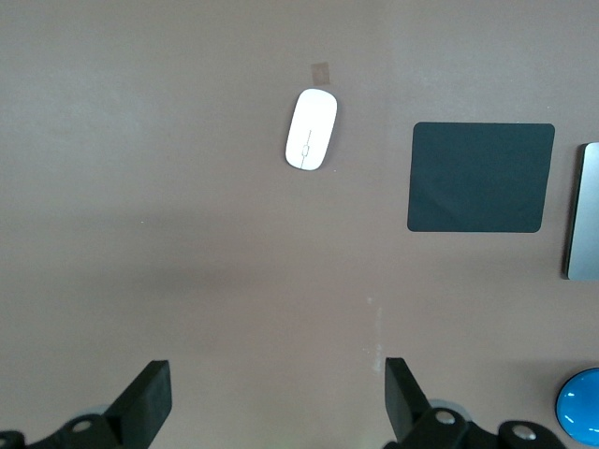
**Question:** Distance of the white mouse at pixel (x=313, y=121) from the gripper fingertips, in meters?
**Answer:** ~0.409 m

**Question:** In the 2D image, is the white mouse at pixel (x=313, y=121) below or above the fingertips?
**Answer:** above

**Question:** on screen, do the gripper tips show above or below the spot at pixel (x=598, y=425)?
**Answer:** above

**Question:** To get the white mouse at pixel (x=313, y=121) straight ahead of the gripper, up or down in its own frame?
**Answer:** up

